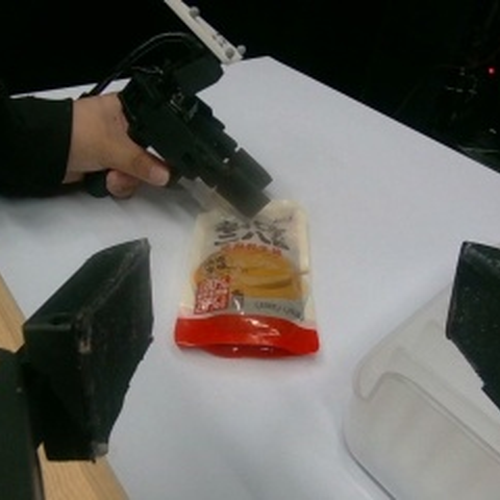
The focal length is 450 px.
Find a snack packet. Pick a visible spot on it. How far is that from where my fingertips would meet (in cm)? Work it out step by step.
Where the fingertips would meet: at (291, 276), depth ≈ 11.2 cm
Snack packet: at (244, 317), depth ≈ 28.3 cm
Forward = object depth - fingertip depth = 28.3 - 11.2 = 17.1 cm
Right of the fingertips ≈ -1.6 cm
Down from the fingertips ≈ 3.6 cm
Total distance = √(forward² + right² + down²) = √(17.1² + (-1.6)² + 3.6²) = 17.5 cm
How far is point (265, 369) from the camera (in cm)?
27.9
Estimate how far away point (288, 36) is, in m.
1.236
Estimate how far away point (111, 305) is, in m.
0.076
